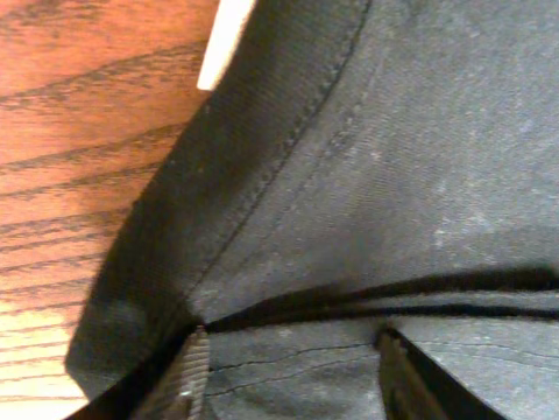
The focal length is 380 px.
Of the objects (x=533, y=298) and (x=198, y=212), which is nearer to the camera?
(x=198, y=212)

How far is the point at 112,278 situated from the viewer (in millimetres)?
88

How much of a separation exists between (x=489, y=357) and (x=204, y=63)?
11.1cm

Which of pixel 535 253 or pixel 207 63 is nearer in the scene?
pixel 207 63

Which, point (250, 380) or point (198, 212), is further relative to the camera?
point (250, 380)

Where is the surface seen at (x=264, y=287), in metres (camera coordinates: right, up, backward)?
(-0.003, -0.019, -0.092)

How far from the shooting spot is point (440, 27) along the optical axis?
0.073 m

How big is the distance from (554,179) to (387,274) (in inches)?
1.85

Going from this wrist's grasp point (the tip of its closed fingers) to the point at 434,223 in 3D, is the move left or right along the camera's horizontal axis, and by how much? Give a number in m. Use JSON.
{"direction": "right", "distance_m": 0.035}

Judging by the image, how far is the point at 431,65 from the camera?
76 mm

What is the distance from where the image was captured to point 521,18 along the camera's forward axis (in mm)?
73

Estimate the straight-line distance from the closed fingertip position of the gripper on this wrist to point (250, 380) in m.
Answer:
0.018

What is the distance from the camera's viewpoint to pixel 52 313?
93mm

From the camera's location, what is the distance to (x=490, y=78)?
0.255ft

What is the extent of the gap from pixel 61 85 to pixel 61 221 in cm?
2.9

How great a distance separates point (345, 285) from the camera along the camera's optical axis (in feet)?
0.313

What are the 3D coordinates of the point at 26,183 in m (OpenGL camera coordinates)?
(-0.052, 0.005, -0.079)

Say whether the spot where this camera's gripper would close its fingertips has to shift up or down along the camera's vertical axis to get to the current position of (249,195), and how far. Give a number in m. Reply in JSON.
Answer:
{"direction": "up", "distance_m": 0.037}

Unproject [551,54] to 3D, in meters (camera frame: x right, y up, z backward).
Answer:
(0.057, 0.033, -0.076)

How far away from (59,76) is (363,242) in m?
0.072

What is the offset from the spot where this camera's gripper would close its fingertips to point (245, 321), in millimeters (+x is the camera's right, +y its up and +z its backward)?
(-12, 6, 0)

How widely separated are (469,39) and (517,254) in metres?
0.059

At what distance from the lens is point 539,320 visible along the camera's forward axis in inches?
4.07

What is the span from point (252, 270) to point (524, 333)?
8.1cm

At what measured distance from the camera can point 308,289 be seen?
0.310 feet
